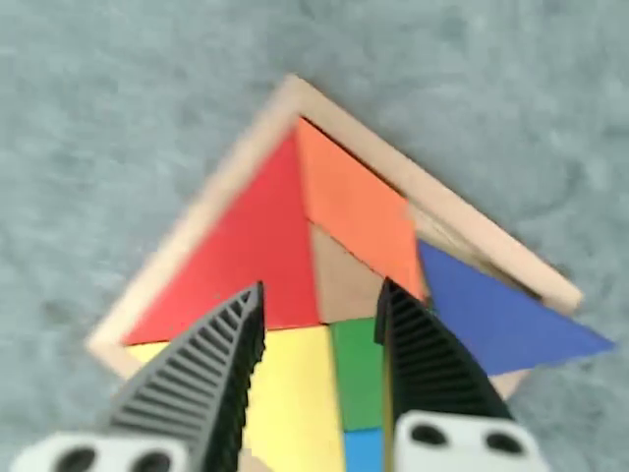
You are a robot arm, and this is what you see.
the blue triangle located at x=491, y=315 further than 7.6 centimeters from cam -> Yes.
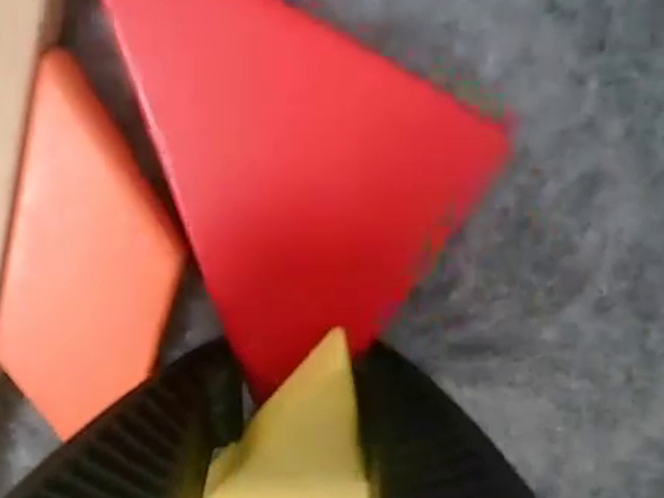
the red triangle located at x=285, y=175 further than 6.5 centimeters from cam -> Yes.
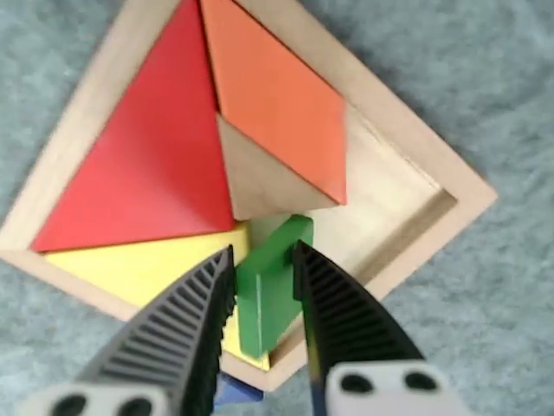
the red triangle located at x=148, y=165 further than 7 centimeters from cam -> Yes.
